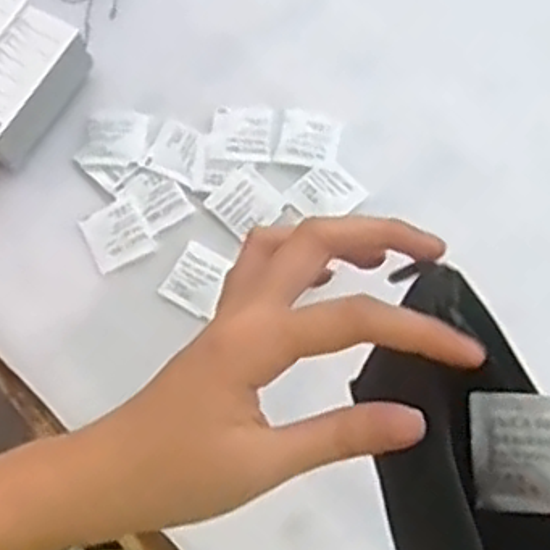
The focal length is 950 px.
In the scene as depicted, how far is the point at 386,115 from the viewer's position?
643mm

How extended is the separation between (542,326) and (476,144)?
0.438 ft

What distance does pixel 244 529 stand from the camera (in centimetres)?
55.6

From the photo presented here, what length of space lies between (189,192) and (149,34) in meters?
0.124

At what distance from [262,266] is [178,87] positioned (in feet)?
1.084

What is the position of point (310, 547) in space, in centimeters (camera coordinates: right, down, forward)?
(2.2, 16.2, 55.8)

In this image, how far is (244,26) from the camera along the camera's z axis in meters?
0.669

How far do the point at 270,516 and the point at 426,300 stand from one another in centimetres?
26.2

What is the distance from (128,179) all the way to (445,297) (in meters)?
0.338

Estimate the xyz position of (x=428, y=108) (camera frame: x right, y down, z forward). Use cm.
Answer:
(10.5, -11.3, 64.1)

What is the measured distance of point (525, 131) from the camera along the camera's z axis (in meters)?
0.624

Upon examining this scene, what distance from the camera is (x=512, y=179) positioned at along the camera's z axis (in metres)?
0.615

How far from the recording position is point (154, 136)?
2.094 ft

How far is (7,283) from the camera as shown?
24.02 inches

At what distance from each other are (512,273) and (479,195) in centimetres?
5.8

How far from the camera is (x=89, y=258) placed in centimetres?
61.8

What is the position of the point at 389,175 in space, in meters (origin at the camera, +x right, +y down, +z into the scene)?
(0.077, -0.066, 0.626)

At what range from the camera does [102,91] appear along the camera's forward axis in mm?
651
